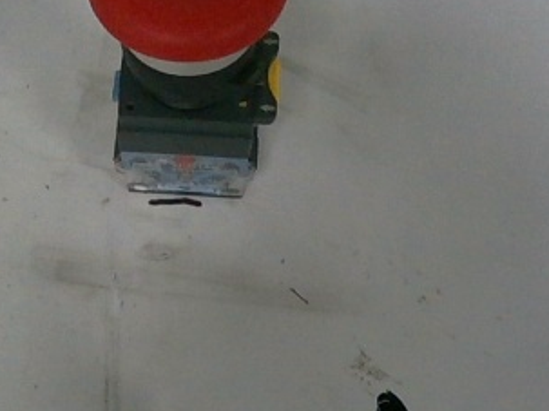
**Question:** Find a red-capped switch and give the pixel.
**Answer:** [191, 28]

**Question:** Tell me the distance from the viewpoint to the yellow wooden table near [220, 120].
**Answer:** Not in the image

